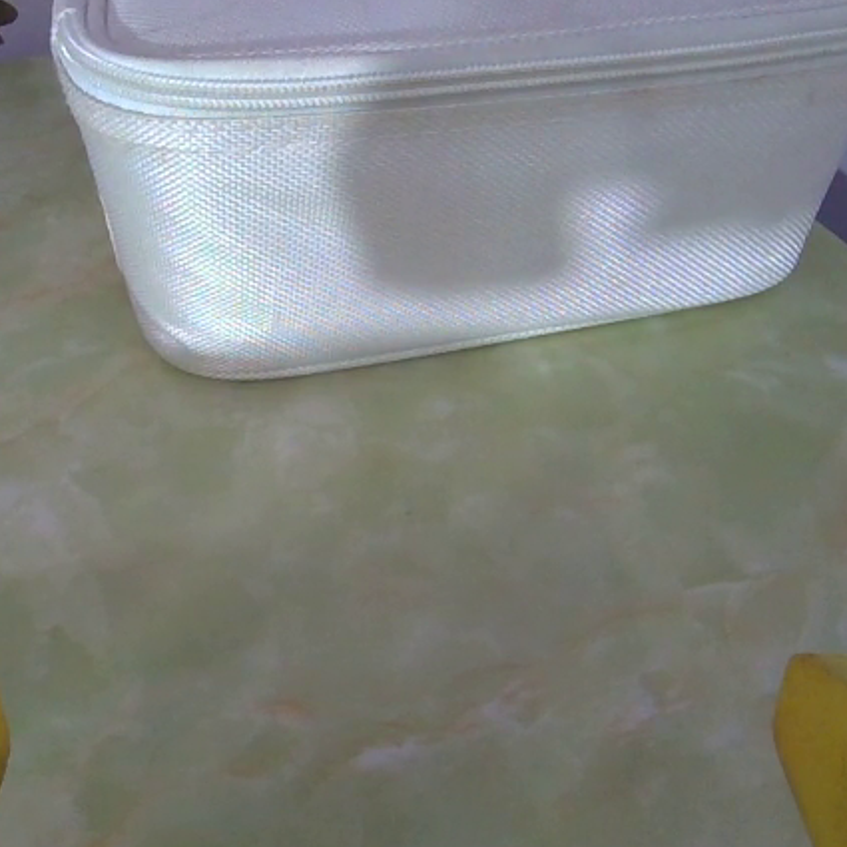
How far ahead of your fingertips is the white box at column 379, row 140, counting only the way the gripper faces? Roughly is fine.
Still 11 cm.

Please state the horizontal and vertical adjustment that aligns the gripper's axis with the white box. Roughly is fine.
About 0 cm left and 5 cm up.

